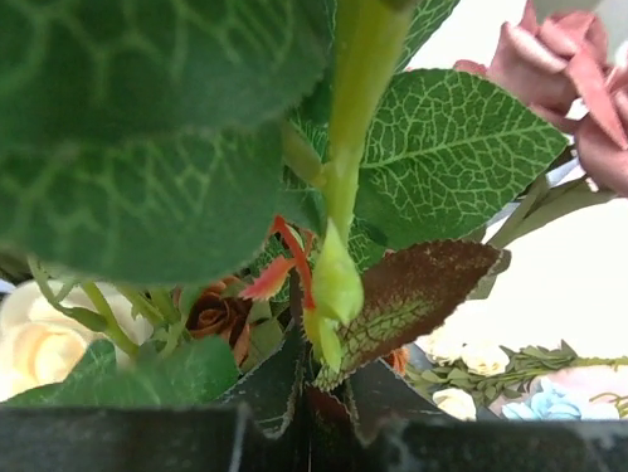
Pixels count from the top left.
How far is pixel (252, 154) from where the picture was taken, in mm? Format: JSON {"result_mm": 68}
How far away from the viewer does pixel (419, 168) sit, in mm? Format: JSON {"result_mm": 113}
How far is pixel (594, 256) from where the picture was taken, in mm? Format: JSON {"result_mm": 695}
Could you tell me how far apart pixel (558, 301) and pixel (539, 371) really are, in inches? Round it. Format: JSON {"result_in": 5}
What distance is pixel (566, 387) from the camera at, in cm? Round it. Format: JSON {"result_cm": 53}
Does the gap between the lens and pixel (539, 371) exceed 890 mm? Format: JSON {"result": false}
